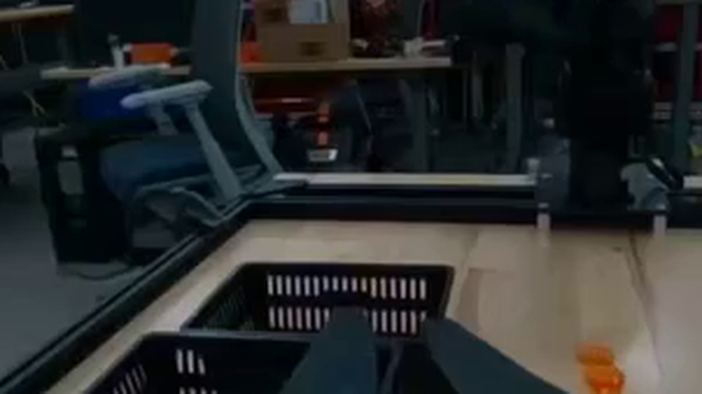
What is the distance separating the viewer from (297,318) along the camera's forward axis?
1.772 feet

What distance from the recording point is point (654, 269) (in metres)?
0.612

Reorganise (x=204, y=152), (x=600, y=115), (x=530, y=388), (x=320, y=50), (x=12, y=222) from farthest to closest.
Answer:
1. (x=12, y=222)
2. (x=320, y=50)
3. (x=204, y=152)
4. (x=600, y=115)
5. (x=530, y=388)

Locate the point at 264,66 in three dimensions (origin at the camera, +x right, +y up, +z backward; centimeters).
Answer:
(-30.7, 46.5, -273.5)

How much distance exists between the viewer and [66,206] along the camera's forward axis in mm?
3081

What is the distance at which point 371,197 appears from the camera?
81.6 centimetres

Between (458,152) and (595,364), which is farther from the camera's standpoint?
(458,152)

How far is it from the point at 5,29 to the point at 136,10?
2.123ft

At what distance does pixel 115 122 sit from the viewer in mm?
2859

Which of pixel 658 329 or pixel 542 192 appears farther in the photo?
pixel 542 192

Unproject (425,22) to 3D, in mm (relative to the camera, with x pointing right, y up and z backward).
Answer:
(299, 694, -3027)

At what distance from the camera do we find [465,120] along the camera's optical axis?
376.7cm

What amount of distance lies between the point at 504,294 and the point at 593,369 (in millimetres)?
131

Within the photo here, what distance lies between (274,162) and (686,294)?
1.866 metres

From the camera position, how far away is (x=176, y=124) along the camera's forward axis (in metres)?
2.477

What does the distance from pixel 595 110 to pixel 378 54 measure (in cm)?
221.3

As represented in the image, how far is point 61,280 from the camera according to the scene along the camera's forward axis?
9.532 ft

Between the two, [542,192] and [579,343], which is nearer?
[579,343]

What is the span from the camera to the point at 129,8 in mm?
3861

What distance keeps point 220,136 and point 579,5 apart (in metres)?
1.868

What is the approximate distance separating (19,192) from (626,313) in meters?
4.191

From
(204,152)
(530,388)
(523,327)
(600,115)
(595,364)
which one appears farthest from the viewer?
(204,152)

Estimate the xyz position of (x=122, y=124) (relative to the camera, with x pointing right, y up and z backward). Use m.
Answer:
(-0.848, 0.267, -2.841)
